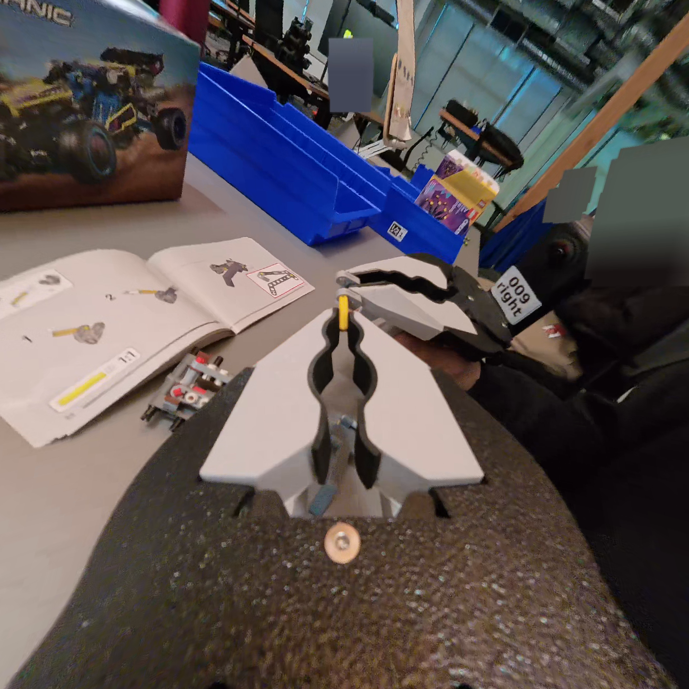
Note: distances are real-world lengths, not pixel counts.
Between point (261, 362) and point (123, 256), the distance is 0.199 meters.
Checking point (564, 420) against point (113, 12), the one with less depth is point (113, 12).
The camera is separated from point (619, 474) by 0.228 meters.
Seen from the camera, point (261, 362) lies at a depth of 0.100 meters.
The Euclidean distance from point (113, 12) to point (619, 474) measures 0.498 meters.
